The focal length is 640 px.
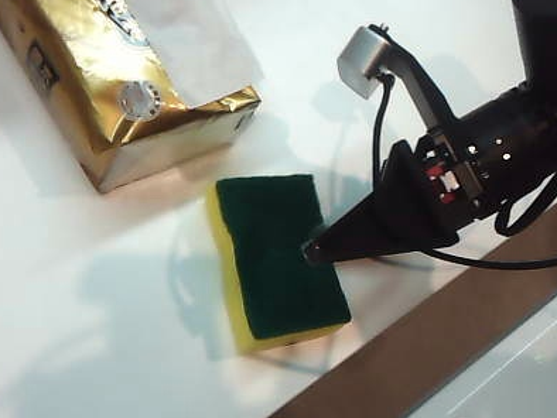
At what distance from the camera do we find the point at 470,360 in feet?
1.579

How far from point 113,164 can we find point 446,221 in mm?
185

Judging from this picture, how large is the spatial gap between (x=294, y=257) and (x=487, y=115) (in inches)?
5.62

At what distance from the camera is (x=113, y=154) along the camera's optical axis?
0.359 metres

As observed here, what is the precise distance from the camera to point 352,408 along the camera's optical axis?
4.017ft

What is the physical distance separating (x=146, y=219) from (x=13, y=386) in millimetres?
119

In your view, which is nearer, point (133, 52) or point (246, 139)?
point (133, 52)

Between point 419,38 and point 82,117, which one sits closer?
point 82,117

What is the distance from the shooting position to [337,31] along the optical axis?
525 mm

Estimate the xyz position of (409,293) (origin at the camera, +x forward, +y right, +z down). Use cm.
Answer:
(45.8, 9.5, 6.1)

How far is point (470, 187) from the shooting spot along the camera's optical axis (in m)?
0.319

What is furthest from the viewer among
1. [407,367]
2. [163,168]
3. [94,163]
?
[407,367]

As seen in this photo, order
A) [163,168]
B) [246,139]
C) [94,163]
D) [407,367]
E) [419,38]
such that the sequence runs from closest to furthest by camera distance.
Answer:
1. [94,163]
2. [163,168]
3. [246,139]
4. [419,38]
5. [407,367]

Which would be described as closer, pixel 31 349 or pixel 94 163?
pixel 31 349

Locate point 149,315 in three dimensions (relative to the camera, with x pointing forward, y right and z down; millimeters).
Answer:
(379, -75, 63)

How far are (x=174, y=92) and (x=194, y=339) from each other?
5.65 inches

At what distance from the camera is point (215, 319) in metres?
0.393

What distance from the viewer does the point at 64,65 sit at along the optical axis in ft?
1.187

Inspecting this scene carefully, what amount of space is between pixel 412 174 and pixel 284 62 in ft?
0.627

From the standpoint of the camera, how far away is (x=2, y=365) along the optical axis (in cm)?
34.0

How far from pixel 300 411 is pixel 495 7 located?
2.698 feet

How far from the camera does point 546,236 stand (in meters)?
1.625

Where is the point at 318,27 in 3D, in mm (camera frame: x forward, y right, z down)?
(518, 32, -143)
